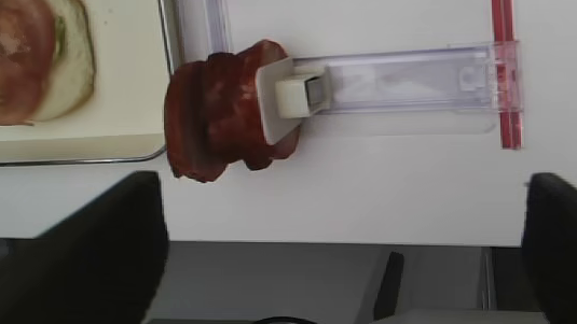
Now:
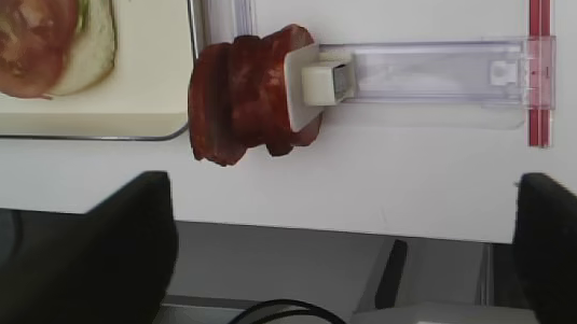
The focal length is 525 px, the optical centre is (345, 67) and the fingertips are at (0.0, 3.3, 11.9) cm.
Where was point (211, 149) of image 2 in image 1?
[190, 166]
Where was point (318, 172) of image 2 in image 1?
[299, 185]
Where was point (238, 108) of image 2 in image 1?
[214, 124]
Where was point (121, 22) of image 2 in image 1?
[98, 45]
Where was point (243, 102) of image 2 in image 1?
[218, 118]
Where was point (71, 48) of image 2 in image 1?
[50, 74]
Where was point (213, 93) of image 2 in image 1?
[188, 110]
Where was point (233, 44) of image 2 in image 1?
[207, 62]
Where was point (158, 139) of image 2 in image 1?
[139, 159]
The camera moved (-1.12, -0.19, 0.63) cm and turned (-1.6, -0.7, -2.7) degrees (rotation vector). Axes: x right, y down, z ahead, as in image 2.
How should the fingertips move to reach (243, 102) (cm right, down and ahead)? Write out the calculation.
Match in image 1: (218, 118)
Lens distortion: small
With the camera's turn undone = (218, 118) rotated by (1.6, 0.7, 2.7) degrees = (223, 97)
Disparity in x = 223 - 243 = -20 px
Pixels from centre = 223 - 345 = -122 px
Depth = (focal length * move right - pixels from centre * move ahead) / disparity = (525 * (-1.12) - (-122) * 0.63) / (-20) = (-588 - (-76.86)) / (-20) = -511.14 / (-20) = 25.6 cm
Right of the camera = (x - centre x) * depth / focal length = (243 - 345) * 25.6 / 525 = -5.0 cm
Down from the camera = (y - centre y) * depth / focal length = (102 - 67) * 25.6 / 525 = 1.7 cm
Offset = (right, down, depth) - fingertips = (-5.0, 1.7, 25.6) - (0.0, 3.3, 11.9) = (-5.0, -1.6, 13.7) cm
Would the fingertips close on that exact spot? no
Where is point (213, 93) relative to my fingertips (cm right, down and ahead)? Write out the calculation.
Match in image 1: (188, 110)
Lens distortion: small
With the camera's turn undone = (188, 110) rotated by (1.6, 0.7, 2.7) degrees = (194, 88)
Disparity in x = 194 - 213 = -19 px
Pixels from centre = 194 - 345 = -151 px
Depth = (focal length * move right - pixels from centre * move ahead) / disparity = (525 * (-1.12) - (-151) * 0.63) / (-19) = (-588 - (-95.13)) / (-19) = -492.87 / (-19) = 25.9 cm
Right of the camera = (x - centre x) * depth / focal length = (213 - 345) * 25.9 / 525 = -6.5 cm
Down from the camera = (y - centre y) * depth / focal length = (93 - 67) * 25.9 / 525 = 1.3 cm
Offset = (right, down, depth) - fingertips = (-6.5, 1.3, 25.9) - (0.0, 3.3, 11.9) = (-6.5, -2.0, 14.0) cm
Would the fingertips close on that exact spot? no
